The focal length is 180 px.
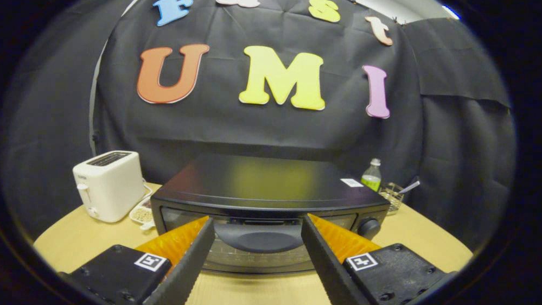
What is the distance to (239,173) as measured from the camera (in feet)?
0.931

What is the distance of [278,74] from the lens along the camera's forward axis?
0.628 meters

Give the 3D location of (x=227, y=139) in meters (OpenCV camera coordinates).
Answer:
(-0.154, -0.052, 0.610)

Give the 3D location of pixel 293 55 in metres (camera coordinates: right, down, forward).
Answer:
(0.103, -0.478, 0.635)

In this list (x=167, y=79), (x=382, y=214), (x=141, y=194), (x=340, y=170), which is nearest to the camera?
(x=382, y=214)

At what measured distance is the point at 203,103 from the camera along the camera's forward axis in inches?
22.86

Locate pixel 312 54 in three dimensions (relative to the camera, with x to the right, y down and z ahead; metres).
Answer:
(0.196, -0.501, 0.649)

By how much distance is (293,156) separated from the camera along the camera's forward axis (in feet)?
2.154

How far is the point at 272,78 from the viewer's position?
62.5 cm

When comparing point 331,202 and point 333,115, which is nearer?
point 331,202

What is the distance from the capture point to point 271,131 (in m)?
0.637

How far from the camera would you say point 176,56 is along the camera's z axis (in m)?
0.531

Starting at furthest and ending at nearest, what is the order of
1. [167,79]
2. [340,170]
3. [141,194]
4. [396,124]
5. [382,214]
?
[396,124]
[167,79]
[141,194]
[340,170]
[382,214]

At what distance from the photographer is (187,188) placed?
202 millimetres

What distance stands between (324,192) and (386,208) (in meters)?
0.106

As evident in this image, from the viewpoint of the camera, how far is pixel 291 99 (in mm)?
642

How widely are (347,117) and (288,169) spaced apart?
48.9cm

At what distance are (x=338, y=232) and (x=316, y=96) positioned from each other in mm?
650

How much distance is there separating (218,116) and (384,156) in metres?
0.788

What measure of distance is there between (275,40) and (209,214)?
30.87 inches

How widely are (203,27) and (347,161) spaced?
3.087 feet

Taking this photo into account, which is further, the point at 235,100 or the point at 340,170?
the point at 235,100

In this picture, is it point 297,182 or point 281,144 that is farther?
point 281,144
